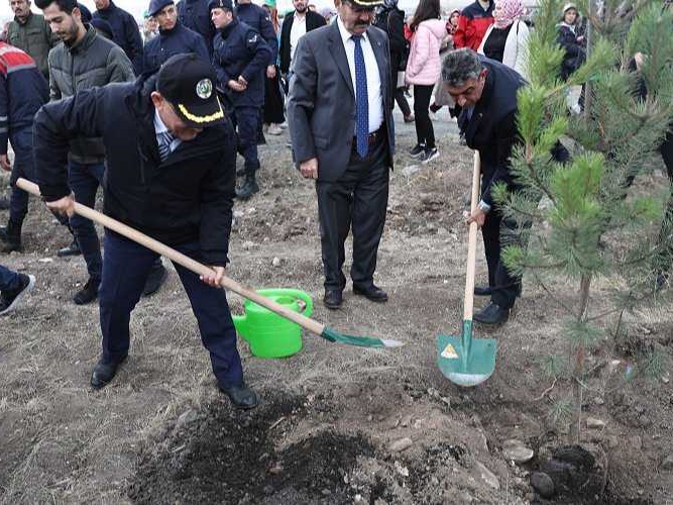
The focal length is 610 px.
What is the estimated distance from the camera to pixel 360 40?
3812 millimetres

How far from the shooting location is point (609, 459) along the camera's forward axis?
2.93 meters

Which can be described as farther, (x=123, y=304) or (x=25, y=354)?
(x=25, y=354)

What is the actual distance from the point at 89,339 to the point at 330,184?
1832 millimetres

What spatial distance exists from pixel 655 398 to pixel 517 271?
1.47 metres

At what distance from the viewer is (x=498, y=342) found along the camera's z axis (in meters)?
3.83

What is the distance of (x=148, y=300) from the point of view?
4454mm

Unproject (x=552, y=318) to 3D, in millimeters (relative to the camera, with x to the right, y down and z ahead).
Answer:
(1434, 439, 4108)

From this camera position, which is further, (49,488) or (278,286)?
(278,286)

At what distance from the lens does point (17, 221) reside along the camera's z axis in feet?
17.8

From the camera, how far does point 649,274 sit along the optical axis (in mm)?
2421

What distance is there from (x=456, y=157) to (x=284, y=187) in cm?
206

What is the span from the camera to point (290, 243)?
5659 mm

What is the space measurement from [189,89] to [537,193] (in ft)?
4.62

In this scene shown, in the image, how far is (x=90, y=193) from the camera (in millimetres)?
4119

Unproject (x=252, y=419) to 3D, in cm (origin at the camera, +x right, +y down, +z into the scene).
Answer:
(-42, 85, 309)

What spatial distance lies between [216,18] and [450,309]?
151 inches

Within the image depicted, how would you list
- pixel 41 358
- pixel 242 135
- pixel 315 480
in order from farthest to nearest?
pixel 242 135
pixel 41 358
pixel 315 480

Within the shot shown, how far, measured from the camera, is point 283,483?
2641mm

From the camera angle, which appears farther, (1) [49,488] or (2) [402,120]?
(2) [402,120]

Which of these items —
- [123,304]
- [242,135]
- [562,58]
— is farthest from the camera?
[242,135]

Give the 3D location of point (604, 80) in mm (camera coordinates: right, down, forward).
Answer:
(928, -595, 2144)

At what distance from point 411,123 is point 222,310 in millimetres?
6630
